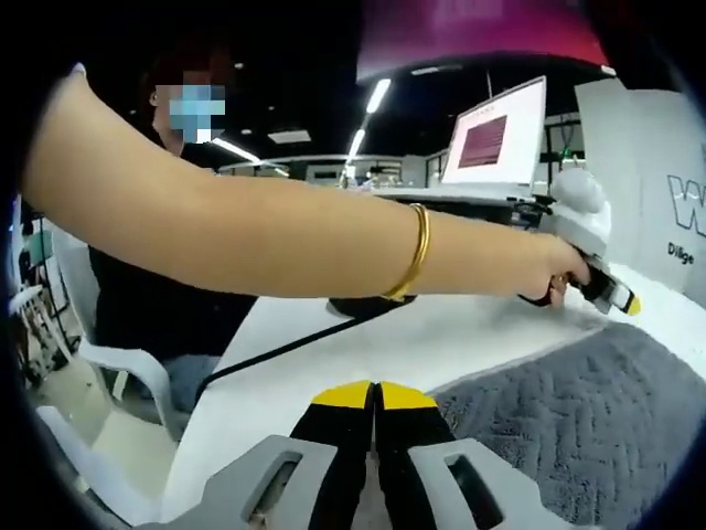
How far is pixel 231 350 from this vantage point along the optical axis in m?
0.14

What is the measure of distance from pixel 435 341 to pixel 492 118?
47.7 cm

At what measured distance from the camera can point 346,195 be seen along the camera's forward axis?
129mm

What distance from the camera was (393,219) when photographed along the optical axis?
13.0 centimetres

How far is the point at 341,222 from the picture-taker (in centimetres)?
12.0

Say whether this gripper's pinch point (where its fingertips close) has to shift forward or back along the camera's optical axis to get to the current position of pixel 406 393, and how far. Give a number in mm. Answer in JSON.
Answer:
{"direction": "back", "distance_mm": 34}

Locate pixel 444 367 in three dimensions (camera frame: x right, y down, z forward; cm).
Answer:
(5.1, 5.9, 13.8)

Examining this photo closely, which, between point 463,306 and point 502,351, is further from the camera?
point 463,306

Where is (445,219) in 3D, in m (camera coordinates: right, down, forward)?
(0.050, -0.036, 0.140)

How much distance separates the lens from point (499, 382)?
11.7cm

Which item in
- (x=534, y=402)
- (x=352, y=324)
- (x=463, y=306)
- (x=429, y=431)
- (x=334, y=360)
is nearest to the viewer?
(x=429, y=431)

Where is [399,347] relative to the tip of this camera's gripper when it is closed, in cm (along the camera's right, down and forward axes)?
(1.3, -0.5, 3.2)

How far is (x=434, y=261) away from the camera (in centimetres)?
13.4

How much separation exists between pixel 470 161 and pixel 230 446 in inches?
22.46

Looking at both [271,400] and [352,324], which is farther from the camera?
[352,324]

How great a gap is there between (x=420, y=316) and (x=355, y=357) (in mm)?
78

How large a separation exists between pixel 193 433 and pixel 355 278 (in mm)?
129

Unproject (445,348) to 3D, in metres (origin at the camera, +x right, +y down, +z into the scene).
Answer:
(0.057, 0.052, 0.157)

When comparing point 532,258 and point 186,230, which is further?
point 532,258

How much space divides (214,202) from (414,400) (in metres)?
0.14

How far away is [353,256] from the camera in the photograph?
12.5cm

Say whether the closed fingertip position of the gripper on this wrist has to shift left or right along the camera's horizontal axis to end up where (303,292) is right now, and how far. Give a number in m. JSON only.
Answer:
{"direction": "left", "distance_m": 0.047}

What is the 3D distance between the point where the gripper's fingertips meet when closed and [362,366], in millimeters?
18

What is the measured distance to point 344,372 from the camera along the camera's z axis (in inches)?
5.29

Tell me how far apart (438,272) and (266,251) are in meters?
0.10

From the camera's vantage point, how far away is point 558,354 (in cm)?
12.9

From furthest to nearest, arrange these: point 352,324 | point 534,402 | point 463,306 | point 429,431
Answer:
point 463,306, point 352,324, point 534,402, point 429,431
